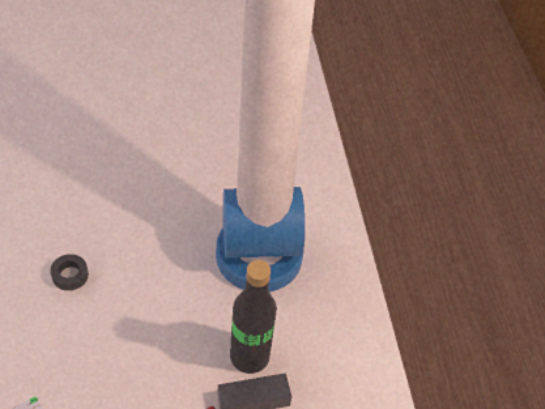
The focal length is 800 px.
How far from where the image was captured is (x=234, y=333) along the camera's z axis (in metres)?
1.10

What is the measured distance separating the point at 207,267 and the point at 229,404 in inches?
10.14

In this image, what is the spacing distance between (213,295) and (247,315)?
0.669ft

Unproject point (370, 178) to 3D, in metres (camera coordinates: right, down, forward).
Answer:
(0.319, -0.085, 2.615)

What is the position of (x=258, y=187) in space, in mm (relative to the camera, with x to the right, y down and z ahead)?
(-20, -24, 1119)

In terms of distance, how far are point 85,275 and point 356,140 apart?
1.62 metres

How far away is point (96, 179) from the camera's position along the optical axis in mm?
1379

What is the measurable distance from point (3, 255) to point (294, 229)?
0.47 m

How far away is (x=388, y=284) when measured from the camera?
236.2cm

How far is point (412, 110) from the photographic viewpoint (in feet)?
9.27

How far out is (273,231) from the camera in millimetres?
1178

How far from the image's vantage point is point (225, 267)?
1246 mm

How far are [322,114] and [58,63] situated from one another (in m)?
0.52

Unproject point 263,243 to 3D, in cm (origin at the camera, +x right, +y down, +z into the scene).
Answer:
(-1.4, 5.8, 118.4)

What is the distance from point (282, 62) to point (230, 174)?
0.46m

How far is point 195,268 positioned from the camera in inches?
50.35

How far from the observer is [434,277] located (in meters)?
2.39

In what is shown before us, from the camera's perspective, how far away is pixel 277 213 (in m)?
1.16
